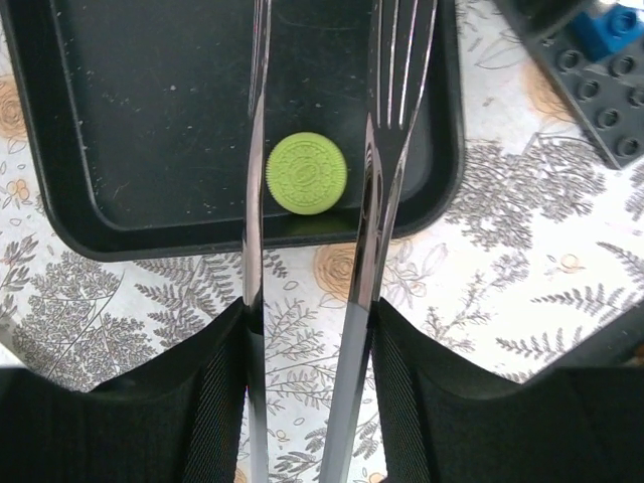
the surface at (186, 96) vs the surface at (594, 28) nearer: the surface at (594, 28)
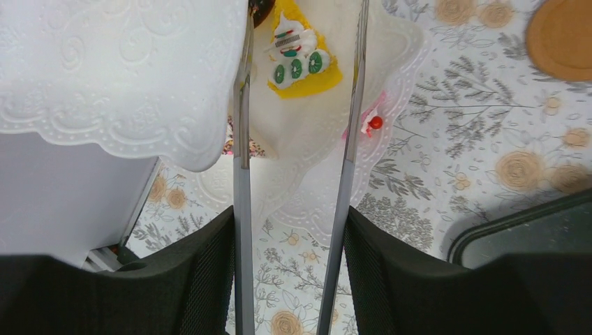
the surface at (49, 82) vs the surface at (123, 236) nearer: the surface at (49, 82)
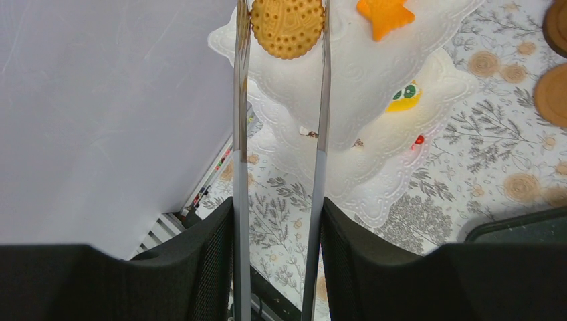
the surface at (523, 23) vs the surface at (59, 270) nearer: the surface at (59, 270)
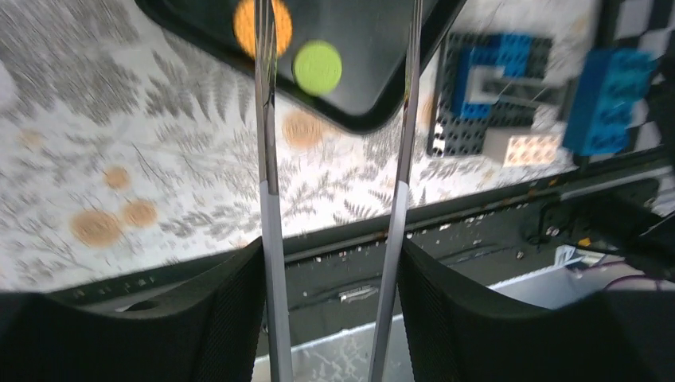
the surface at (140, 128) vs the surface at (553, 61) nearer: the surface at (140, 128)
